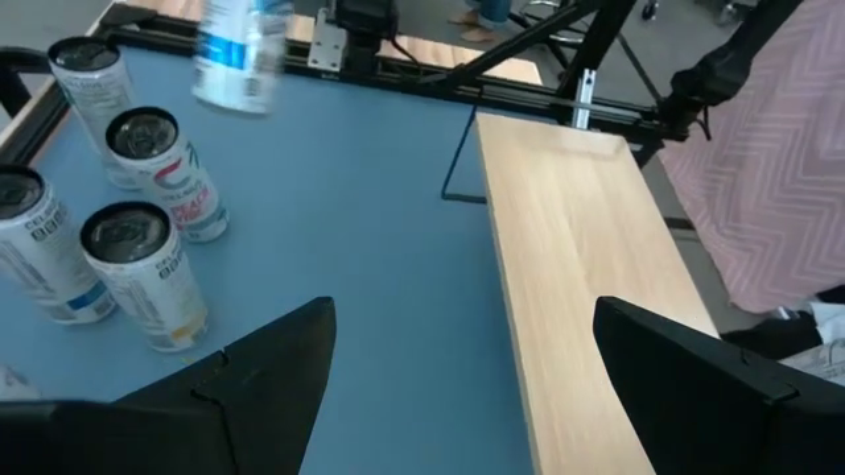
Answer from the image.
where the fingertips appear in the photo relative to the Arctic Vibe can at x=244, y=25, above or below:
below
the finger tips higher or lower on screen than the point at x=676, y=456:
higher
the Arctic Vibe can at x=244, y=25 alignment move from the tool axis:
left 0.152 m, up 0.101 m
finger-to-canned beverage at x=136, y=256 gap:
0.284 m
